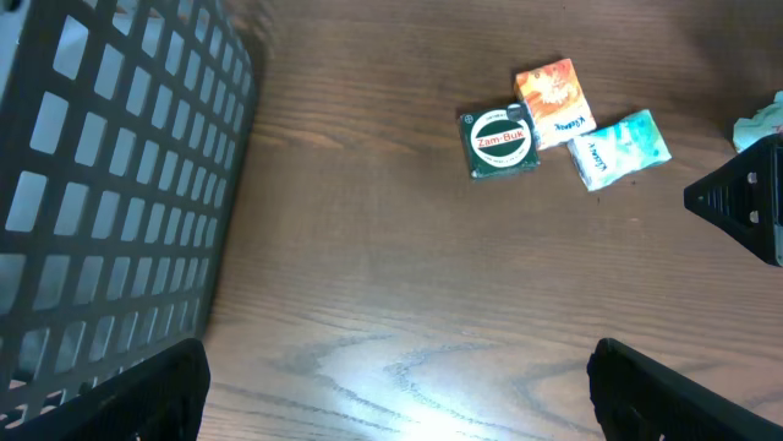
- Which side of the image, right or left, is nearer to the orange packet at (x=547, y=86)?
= right
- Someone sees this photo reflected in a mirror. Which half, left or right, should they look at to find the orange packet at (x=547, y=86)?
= left
